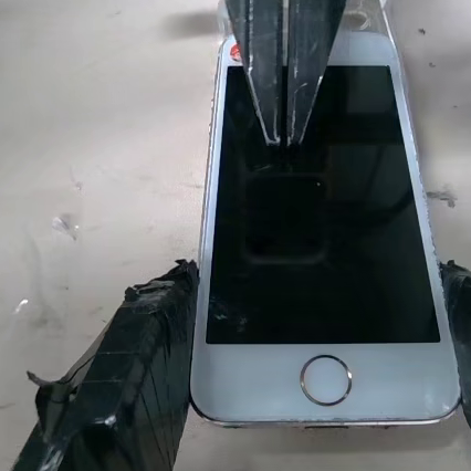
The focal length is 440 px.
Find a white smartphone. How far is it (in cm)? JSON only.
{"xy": [321, 323], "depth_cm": 9.3}
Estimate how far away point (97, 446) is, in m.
0.06
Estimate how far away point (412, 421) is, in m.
0.08
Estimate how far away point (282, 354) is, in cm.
9.1
